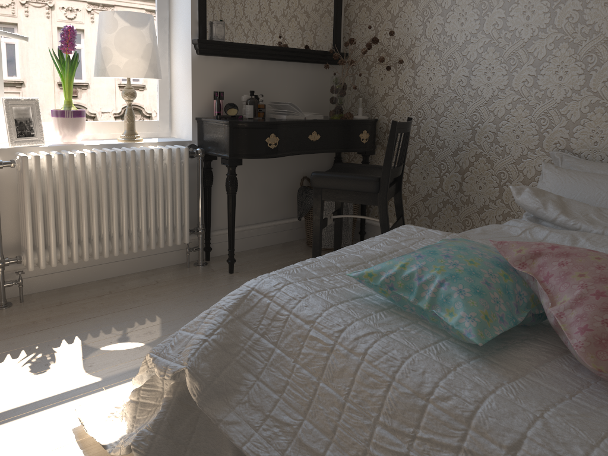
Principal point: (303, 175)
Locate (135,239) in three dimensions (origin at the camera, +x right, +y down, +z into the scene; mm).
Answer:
(-842, 321, 2613)

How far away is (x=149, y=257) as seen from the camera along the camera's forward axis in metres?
2.84

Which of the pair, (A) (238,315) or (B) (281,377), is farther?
(A) (238,315)

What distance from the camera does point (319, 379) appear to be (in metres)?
1.08

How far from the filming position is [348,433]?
3.23 feet

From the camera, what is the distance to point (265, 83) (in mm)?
3181

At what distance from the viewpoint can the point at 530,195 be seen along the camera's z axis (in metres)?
2.04

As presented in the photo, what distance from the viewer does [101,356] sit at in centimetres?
192

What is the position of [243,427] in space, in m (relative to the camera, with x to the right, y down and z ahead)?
(-0.13, 0.53, 1.11)

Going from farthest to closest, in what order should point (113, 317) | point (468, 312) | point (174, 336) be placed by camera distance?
1. point (113, 317)
2. point (174, 336)
3. point (468, 312)

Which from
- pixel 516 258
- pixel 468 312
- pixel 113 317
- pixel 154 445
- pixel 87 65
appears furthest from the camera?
pixel 87 65

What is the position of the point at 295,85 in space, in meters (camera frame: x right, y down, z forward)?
(-0.05, -0.57, 3.33)

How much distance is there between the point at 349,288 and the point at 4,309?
1779 mm

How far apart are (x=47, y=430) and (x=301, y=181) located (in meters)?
2.14

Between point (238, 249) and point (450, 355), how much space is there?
92.1 inches

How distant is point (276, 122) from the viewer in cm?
274

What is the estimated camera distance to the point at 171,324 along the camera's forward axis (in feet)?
7.21

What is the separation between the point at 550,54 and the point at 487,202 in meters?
0.80

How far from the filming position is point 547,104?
250 centimetres

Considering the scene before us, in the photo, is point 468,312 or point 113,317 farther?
point 113,317

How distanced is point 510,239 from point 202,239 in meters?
1.69

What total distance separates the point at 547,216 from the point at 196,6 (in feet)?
6.65
